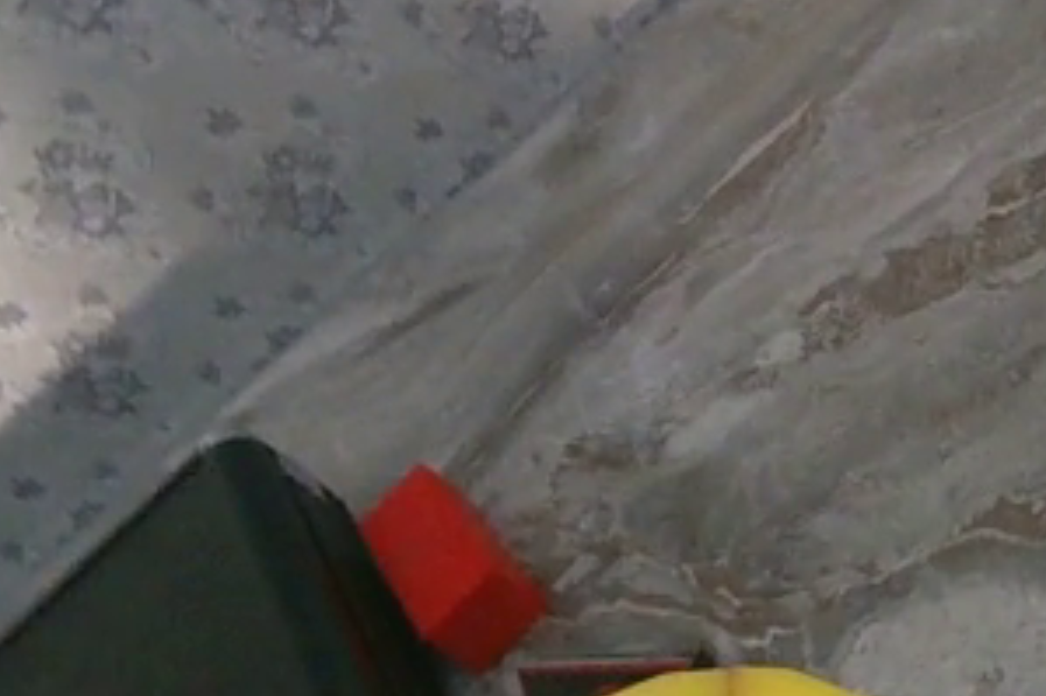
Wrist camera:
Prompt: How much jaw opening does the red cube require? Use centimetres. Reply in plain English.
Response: Probably around 3.5 centimetres.

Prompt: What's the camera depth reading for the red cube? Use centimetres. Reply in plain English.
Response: Roughly 40.2 centimetres from the viewpoint.

